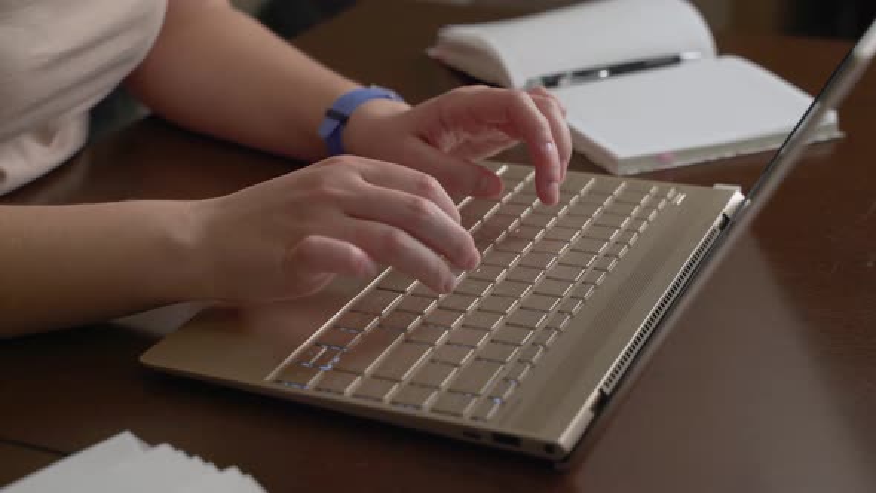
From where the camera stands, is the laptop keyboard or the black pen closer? The laptop keyboard
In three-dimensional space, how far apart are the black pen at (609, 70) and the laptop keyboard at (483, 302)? ~40.6 centimetres
